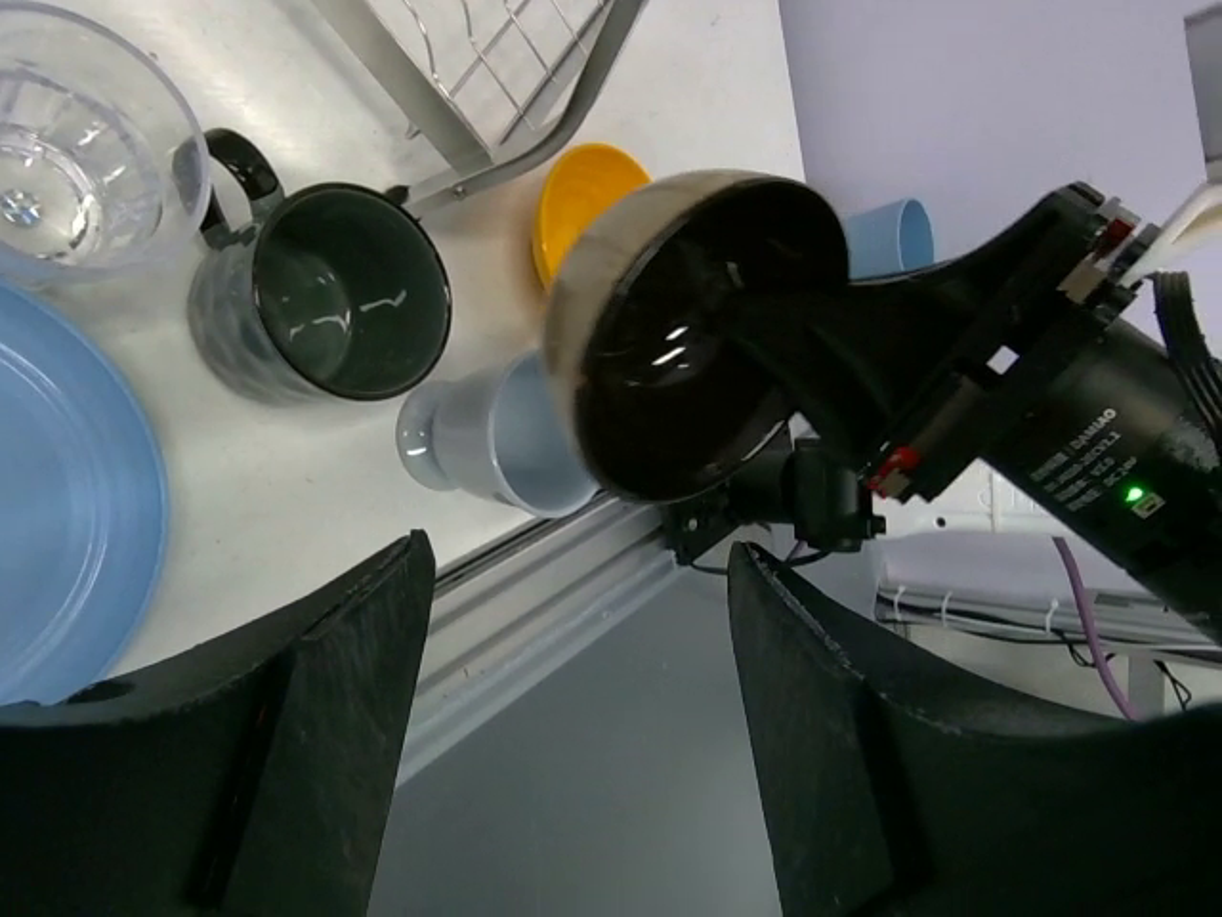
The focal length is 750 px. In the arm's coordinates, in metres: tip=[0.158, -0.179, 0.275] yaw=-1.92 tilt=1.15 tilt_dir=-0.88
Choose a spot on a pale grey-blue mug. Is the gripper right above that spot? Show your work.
Pale grey-blue mug: pixel (487, 436)
Where the gripper would land: (166, 511)
Offset right in the picture ≈ 0.114 m
Offset up in the picture ≈ 0.034 m
Picture right, in the arm's axes = (cos(yaw), sin(yaw)) = (cos(-1.92), sin(-1.92)) = (-0.342, -0.940)
Picture up, in the arm's axes = (-sin(yaw), cos(yaw)) = (0.940, -0.342)
Move = offset right · picture right + offset up · picture up = 0.114 · (-0.342, -0.940) + 0.034 · (0.940, -0.342) = (-0.007, -0.119) m
Target = tip + move = (0.158, -0.179) + (-0.007, -0.119) = (0.151, -0.298) m
Distance to move = √((-0.007)² + (-0.119)²) = 0.119 m
Lined up (within 0.02 m)? 0.119 ≥ 0.02, so no
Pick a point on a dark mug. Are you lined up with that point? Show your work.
Dark mug: pixel (327, 316)
Where the gripper would land: (166, 511)
Offset right in the picture ≈ 0.076 m
Offset up in the picture ≈ 0.097 m
Picture right, in the arm's axes = (cos(yaw), sin(yaw)) = (cos(-1.92), sin(-1.92)) = (-0.342, -0.940)
Picture up, in the arm's axes = (-sin(yaw), cos(yaw)) = (0.940, -0.342)
Move = offset right · picture right + offset up · picture up = 0.076 · (-0.342, -0.940) + 0.097 · (0.940, -0.342) = (0.065, -0.105) m
Target = tip + move = (0.158, -0.179) + (0.065, -0.105) = (0.223, -0.284) m
Distance to move = √(0.065² + (-0.105)²) = 0.123 m
Lined up (within 0.02 m)? 0.123 ≥ 0.02, so no
